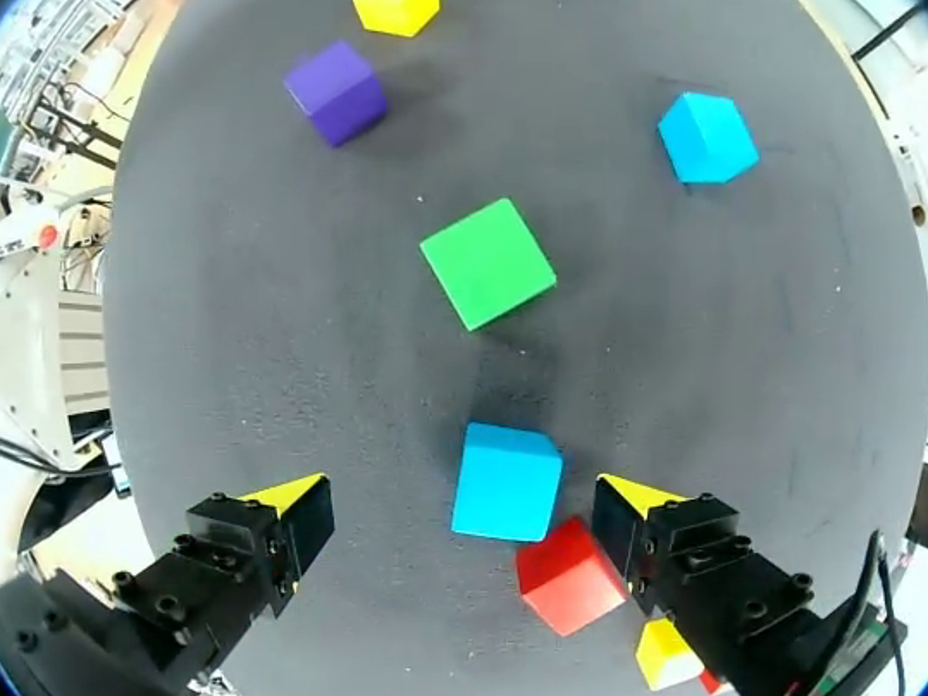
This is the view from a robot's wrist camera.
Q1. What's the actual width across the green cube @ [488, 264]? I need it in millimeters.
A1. Maybe 30mm.

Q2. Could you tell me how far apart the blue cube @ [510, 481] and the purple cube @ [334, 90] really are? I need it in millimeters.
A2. About 148mm, straight-line.

